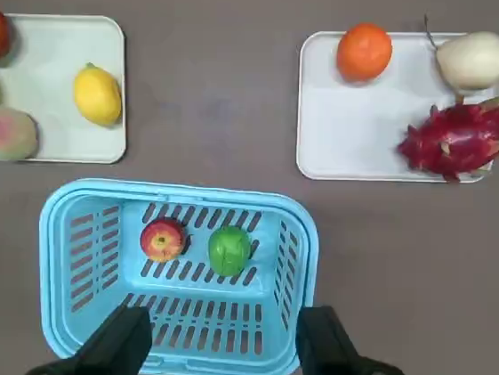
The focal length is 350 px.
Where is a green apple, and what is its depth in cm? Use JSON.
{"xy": [229, 251], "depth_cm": 50.0}
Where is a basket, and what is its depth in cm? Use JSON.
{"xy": [179, 366], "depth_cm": 42.6}
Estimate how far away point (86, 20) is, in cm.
51.9
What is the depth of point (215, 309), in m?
0.54
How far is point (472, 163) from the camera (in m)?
0.46
